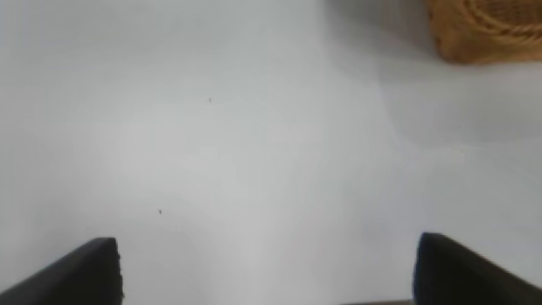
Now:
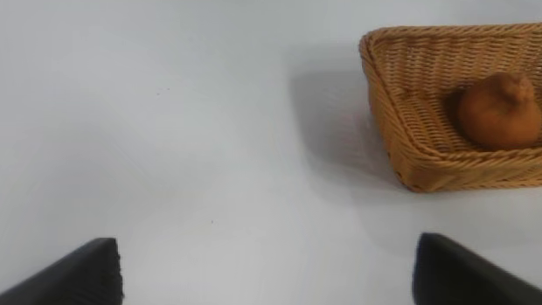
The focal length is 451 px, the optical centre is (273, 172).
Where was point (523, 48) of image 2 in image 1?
out of view
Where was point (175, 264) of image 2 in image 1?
[169, 148]
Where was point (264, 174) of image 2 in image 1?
[272, 36]
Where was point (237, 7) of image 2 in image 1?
out of view
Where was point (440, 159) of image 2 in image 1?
[499, 33]
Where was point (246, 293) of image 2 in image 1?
[251, 182]
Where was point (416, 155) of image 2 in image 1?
[470, 27]
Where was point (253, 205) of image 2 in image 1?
[258, 77]
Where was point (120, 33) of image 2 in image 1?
out of view
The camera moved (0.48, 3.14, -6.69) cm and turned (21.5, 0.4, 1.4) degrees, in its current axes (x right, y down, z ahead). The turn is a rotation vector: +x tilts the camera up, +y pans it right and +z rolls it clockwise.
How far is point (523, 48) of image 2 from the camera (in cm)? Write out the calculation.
Same point in image 1: out of view, so can't triangulate
Depth by eye ≈ 51.2 cm
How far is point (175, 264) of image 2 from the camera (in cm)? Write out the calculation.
Same point in image 1: (169, 148)
Lens distortion: small
With the camera's turn undone = (169, 148) rotated by (-21.5, -0.4, -1.4) degrees = (162, 325)
Disparity in y = 325 − 264 = 61 px
Pixels from centre = 325 − 172 = 153 px
Depth = (focal length × move down − pixels from centre × move ahead) ÷ disparity = (451 × 3.14 − 153 × (-6.69)) ÷ 61 = (1416.14 − (-1023.57)) ÷ 61 = 2439.71 ÷ 61 = 40.0 cm
